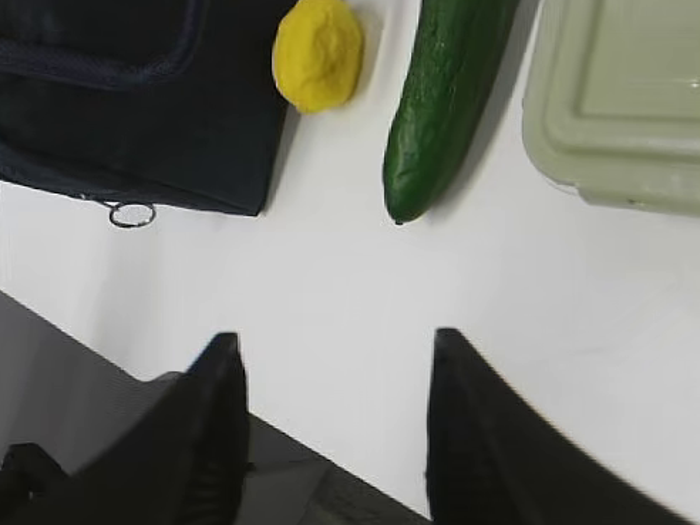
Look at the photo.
Query: How far into the scene is the point at (93, 145), counting from the camera? Measure in mm. Leave out the unit.
Result: 372
Query: what depth is the point at (271, 150) at
Measure in mm. Leave out the unit.
Result: 450
Query: I want to know how far the point at (36, 157) is from the camera. Measure in mm. Leave out the unit.
Result: 357
Query: distance camera the point at (216, 228)
Measure in mm. Leave out the unit.
Result: 505
Query: Taking 530 mm as the threshold, is the point at (518, 185) beyond it from the camera? True or false?
Result: False
Query: The point at (648, 113) and the point at (86, 308): how much farther off is the second one? Measure in mm. Leave out the unit.
Result: 421
Query: Give the 3D distance separating the point at (86, 308) and the point at (216, 228). Measure in mm. Leave out the unit.
Result: 219
